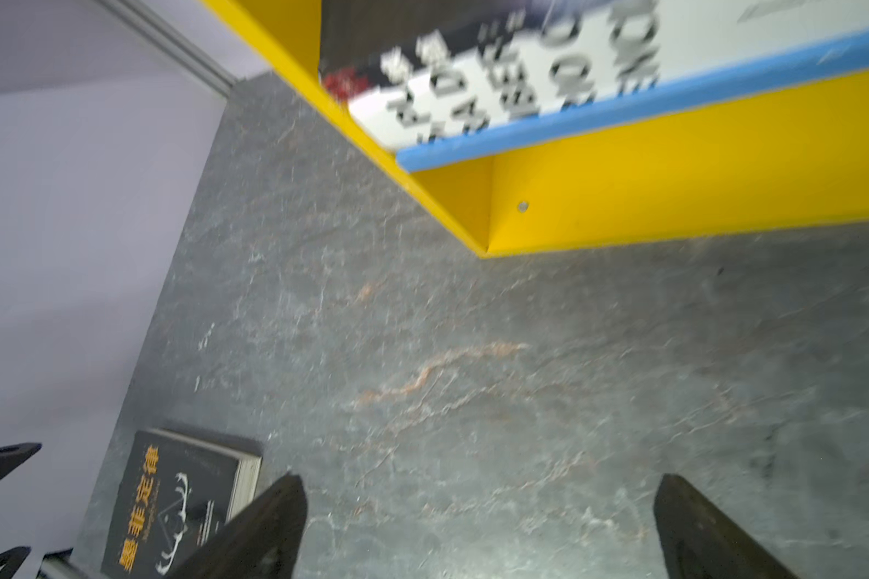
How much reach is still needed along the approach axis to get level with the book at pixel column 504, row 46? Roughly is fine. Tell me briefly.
11 centimetres from the fingertips.
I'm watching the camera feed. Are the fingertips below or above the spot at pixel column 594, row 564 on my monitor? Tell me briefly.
In the 2D image, the fingertips are above the spot at pixel column 594, row 564.
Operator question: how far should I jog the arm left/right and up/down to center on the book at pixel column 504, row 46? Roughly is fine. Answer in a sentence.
Slide 1 centimetre right and 10 centimetres up.
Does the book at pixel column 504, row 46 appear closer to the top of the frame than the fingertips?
Yes.
